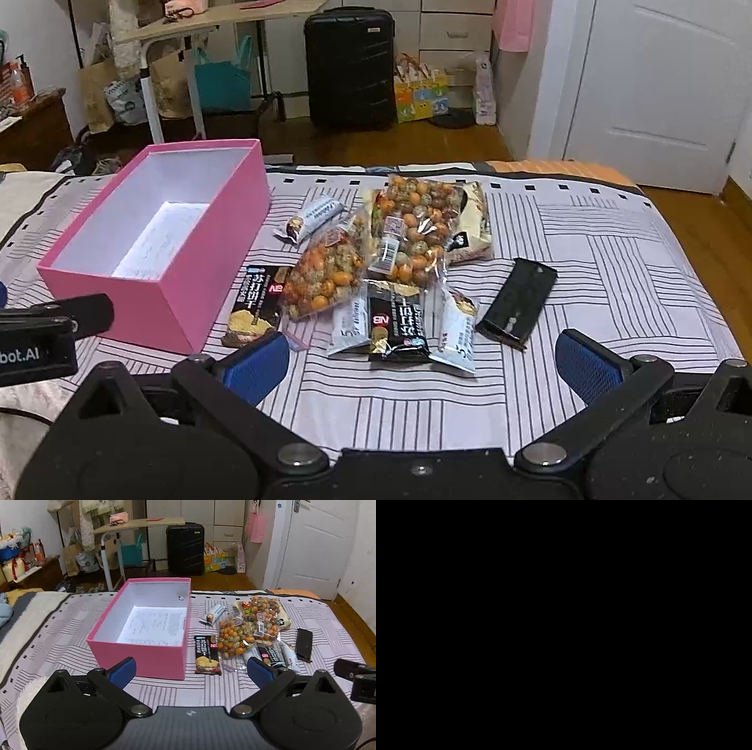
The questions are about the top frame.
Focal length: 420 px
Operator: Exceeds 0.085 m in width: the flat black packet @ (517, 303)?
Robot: No.
